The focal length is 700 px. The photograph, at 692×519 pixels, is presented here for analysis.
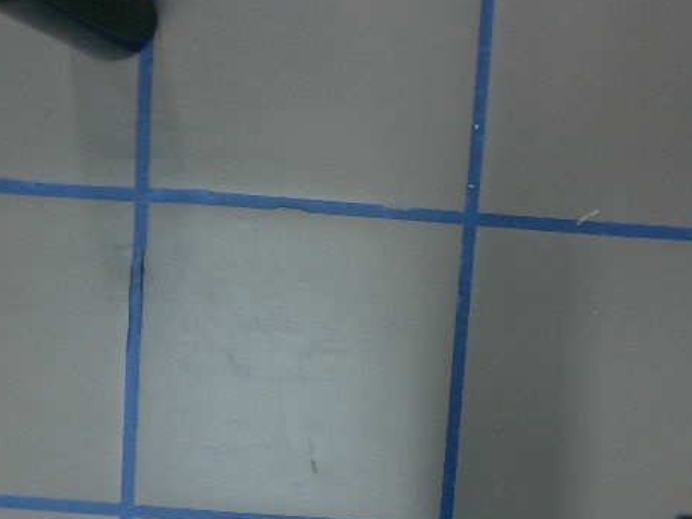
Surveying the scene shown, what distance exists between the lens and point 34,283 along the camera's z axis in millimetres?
534

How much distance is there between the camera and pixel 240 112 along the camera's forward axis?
51.8 cm

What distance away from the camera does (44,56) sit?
524 millimetres

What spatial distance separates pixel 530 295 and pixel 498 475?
5.49 inches

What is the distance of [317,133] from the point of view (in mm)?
515

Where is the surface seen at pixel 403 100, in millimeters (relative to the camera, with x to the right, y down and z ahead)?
(42, -115, 510)

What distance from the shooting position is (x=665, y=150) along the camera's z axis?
1.640ft

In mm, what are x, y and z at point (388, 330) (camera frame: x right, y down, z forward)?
(32, 53, 520)

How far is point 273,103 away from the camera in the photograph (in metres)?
0.52

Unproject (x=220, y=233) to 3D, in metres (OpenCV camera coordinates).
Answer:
(-0.092, -0.019, 0.523)

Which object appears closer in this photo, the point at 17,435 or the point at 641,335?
the point at 641,335

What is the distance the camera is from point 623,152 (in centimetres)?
50.2

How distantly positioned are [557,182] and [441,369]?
16.4 centimetres

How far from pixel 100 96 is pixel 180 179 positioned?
0.08 metres

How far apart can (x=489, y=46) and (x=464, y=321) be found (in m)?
0.20

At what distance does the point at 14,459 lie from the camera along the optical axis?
54.2cm

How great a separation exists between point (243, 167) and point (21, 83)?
16.8cm

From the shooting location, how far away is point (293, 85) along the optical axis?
0.51m

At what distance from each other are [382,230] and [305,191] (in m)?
0.06
